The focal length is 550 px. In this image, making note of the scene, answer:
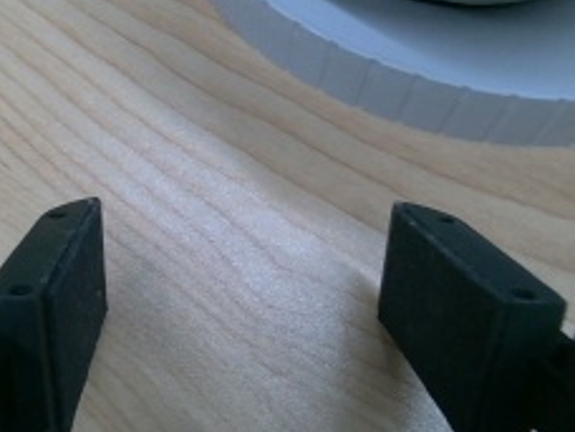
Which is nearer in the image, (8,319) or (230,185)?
(8,319)

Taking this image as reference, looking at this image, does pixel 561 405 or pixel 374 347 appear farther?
pixel 374 347

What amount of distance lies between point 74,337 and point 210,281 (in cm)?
4.0

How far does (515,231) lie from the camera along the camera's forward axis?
125 mm

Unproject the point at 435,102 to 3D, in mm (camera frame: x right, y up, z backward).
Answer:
(32, 25, -129)

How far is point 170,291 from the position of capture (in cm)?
10.6

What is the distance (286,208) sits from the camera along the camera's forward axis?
12.0cm

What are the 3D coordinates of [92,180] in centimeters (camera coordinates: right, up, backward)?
(-4.3, 0.8, -11.6)

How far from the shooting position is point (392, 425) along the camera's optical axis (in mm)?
100

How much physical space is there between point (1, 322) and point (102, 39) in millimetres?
98

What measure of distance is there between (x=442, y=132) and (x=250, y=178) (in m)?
0.05

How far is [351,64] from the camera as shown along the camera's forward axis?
129mm

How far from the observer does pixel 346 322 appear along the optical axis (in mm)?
109

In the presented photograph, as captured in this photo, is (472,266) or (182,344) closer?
(472,266)

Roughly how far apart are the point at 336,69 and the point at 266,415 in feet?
0.26

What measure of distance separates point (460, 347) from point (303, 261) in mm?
43

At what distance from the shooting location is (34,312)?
60mm

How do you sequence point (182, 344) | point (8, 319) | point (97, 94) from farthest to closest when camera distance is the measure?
point (97, 94), point (182, 344), point (8, 319)

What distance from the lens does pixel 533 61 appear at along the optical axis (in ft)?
0.43

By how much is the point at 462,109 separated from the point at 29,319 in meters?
0.10

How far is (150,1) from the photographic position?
0.15 metres

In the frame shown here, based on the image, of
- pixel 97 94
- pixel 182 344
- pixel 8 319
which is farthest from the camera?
pixel 97 94

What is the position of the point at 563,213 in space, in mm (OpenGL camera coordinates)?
(58, 0, -129)
